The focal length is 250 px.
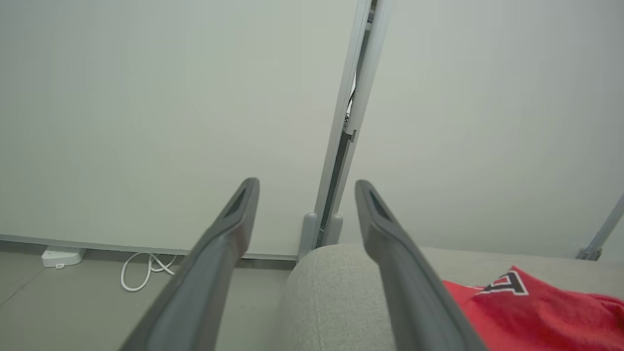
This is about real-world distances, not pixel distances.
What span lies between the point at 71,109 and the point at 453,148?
971 mm

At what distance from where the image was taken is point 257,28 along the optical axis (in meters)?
0.517

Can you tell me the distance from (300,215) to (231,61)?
438 mm

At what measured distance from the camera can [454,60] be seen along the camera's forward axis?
23.46 inches

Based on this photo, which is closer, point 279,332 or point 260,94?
point 279,332

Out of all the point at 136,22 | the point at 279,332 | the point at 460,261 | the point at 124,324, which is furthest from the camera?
the point at 124,324

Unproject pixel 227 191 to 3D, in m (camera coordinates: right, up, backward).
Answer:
(-0.228, -0.042, -0.654)

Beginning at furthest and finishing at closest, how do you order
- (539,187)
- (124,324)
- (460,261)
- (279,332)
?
(539,187), (124,324), (460,261), (279,332)

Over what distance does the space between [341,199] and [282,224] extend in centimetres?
19.2

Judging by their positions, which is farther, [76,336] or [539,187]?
[539,187]

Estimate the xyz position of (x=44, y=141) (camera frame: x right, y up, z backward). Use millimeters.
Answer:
(-639, 80, -541)

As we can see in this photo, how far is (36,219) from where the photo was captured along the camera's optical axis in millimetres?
611

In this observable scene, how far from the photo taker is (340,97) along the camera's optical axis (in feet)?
1.971

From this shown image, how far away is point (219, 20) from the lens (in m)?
0.501

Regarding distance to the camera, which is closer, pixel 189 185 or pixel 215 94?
pixel 215 94

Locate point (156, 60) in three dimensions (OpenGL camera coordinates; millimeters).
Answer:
(-339, 251, -514)

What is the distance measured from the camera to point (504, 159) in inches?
28.86

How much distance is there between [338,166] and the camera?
0.684 m

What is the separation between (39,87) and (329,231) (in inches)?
31.33

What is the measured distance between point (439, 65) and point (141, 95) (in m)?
0.711

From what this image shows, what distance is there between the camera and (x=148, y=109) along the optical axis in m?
0.550

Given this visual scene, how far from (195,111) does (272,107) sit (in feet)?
0.585

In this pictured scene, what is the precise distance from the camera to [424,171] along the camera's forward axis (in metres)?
0.715
